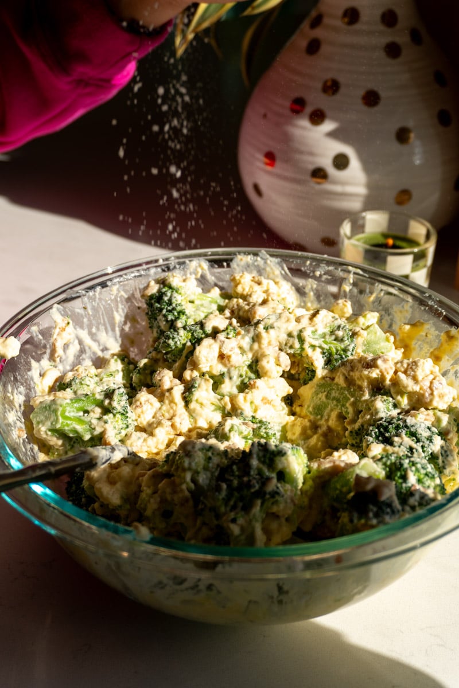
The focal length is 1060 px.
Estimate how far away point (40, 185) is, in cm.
80.6
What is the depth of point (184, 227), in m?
0.735
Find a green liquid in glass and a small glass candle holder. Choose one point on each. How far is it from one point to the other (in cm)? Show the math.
Green liquid in glass: pixel (386, 240), depth ≈ 62.7 cm
Small glass candle holder: pixel (390, 243), depth ≈ 62.5 cm
Gap in the image plane ≈ 0.3 cm
Depth gap = 62.7 - 62.5 = 0.2 cm
Straight-line distance = √(gap in the image plane² + depth gap²) = √(0.3² + 0.2²) = 0.4 cm
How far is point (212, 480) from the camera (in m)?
0.409
